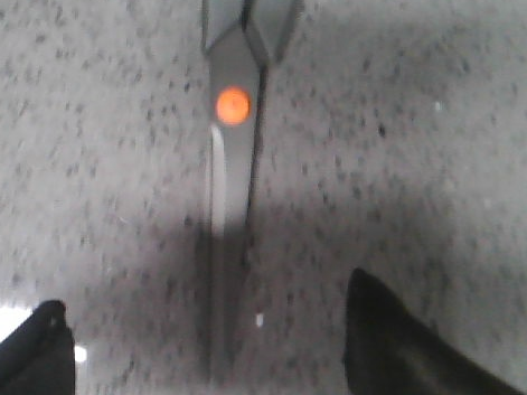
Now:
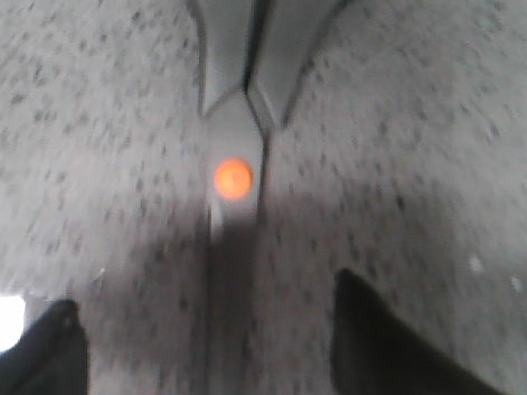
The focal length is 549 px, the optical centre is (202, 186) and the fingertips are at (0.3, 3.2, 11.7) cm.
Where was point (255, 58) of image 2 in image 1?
out of view
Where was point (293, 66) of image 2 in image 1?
[285, 3]
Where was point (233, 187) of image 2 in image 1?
[233, 113]
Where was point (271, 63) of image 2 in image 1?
[266, 2]
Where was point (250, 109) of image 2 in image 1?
[247, 42]
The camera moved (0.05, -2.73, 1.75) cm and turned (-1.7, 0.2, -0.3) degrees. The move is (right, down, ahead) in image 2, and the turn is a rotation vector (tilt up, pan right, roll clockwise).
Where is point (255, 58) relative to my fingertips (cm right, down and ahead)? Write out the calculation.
In image 1: out of view, so can't triangulate
Depth ≈ 14.9 cm
Right of the camera = (x - centre x) · depth / focal length = (255 - 202) · 14.9 / 549 = 1.4 cm
Down from the camera = (y - centre y) · depth / focal length = (58 - 186) · 14.9 / 549 = -3.5 cm
From the fingertips = (right, down, depth) - fingertips = (1.4, -3.5, 14.9) - (0.3, 3.2, 11.7) = (1.1, -6.7, 3.2) cm
Between the fingers? no
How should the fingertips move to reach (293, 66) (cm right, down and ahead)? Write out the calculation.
In image 1: (285, 3)
Lens distortion: small
Without the rotation = (285, 3) rotated by (1.7, -0.2, 0.3) degrees = (285, -15)
Disparity in y = -15 - 66 = -81 px
Pixels from centre = -15 - 186 = -201 px
Depth = (focal length · move down - pixels from centre · move ahead) / disparity = (549 · (-2.73) - (-201) · 1.75) / (-81) = (-1498.77 - (-351.75)) / (-81) = -1147.02 / (-81) = 14.2 cm
Right of the camera = (x - centre x) · depth / focal length = (293 - 202) · 14.2 / 549 = 2.4 cm
Down from the camera = (y - centre y) · depth / focal length = (66 - 186) · 14.2 / 549 = -3.1 cm
From the fingertips = (right, down, depth) - fingertips = (2.4, -3.1, 14.2) - (0.3, 3.2, 11.7) = (2.1, -6.3, 2.5) cm
Between the fingers? no
